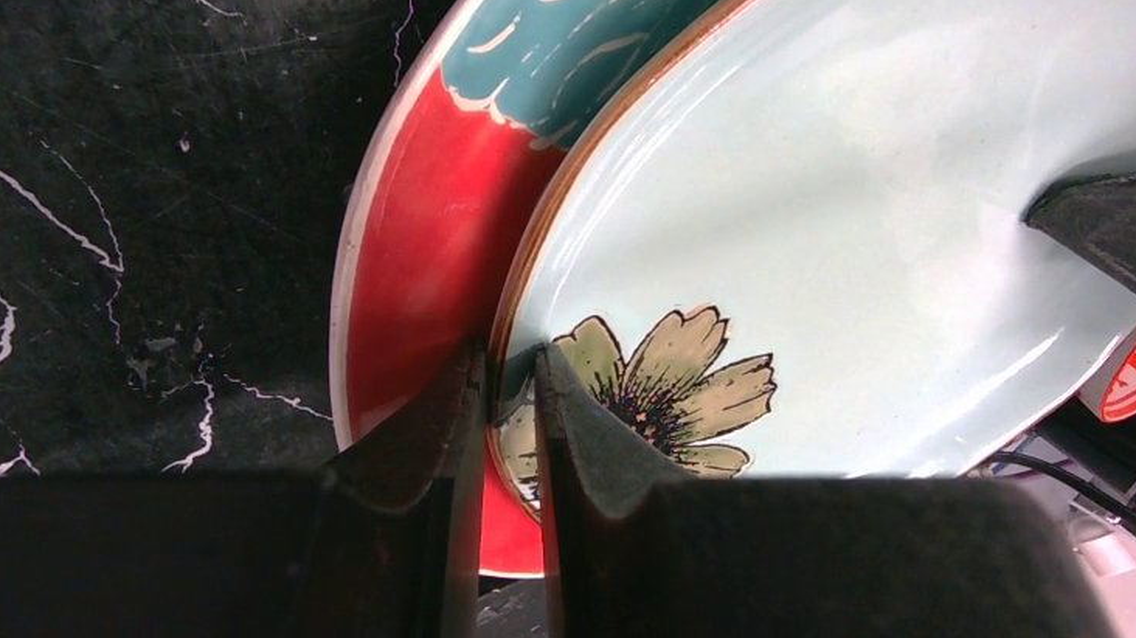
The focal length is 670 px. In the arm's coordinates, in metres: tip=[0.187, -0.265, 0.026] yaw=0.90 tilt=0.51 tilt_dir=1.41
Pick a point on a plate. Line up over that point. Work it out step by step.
Plate: pixel (790, 283)
Where the gripper would land: (509, 354)
Gap right in the image ≈ 0.079 m
Gap up in the image ≈ -0.002 m
Image right, in the arm's axes = (cos(yaw), sin(yaw)) = (cos(0.90), sin(0.90)) = (0.622, 0.783)
Image up, in the arm's axes = (-sin(yaw), cos(yaw)) = (-0.783, 0.622)
Move = gap right × image right + gap up × image up = 0.079 × (0.622, 0.783) + (-0.002) × (-0.783, 0.622) = (0.051, 0.061) m
New position = tip + move = (0.187, -0.265) + (0.051, 0.061) = (0.238, -0.204) m
Length of the move = √(0.051² + 0.061²) = 0.080 m
Lined up before the move (within 0.02 m)? 0.080 ≥ 0.02, so no
